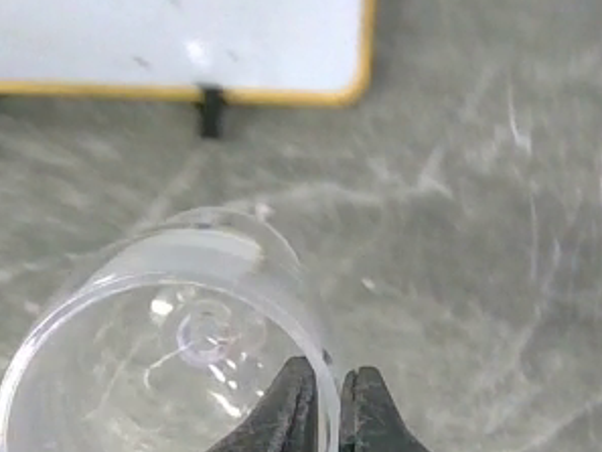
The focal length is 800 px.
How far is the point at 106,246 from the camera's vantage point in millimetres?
469

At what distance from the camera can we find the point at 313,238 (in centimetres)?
48.0

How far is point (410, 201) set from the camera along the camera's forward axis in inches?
19.34

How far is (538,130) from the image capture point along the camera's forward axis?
0.512m

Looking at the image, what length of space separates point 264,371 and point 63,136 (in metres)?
0.340

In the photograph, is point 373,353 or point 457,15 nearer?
point 373,353

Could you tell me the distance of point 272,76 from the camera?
0.475 meters

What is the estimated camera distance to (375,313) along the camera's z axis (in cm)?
46.8

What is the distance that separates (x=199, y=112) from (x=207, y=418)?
33.2 centimetres

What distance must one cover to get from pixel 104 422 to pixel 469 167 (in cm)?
36.2

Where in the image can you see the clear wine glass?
(140, 380)

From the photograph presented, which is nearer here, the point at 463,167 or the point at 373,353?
the point at 373,353

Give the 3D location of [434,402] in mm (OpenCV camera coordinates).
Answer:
(78, 103, 454)

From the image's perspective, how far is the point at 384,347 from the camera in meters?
0.462

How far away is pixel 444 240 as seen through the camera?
485mm

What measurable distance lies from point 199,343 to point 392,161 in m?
0.327

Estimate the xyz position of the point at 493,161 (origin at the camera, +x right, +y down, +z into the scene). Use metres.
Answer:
(0.123, -0.041, 0.504)

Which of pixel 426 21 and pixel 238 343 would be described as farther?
pixel 426 21
